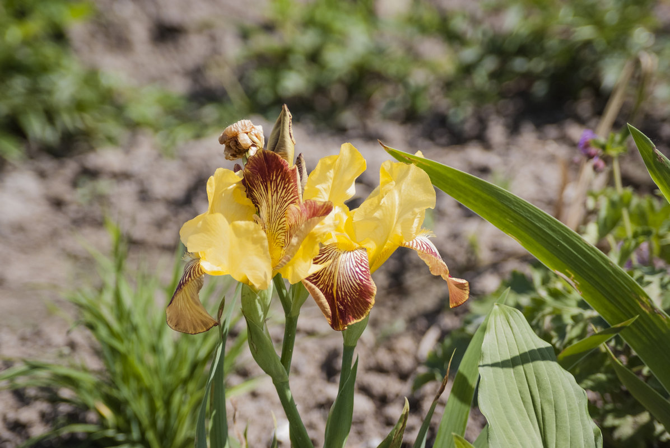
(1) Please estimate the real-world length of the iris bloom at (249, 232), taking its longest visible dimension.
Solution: The longest measurement of the iris bloom at (249, 232) is around 3.7 in.
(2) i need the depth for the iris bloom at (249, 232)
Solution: In camera coordinates, the iris bloom at (249, 232) has a depth of 9.4 in.
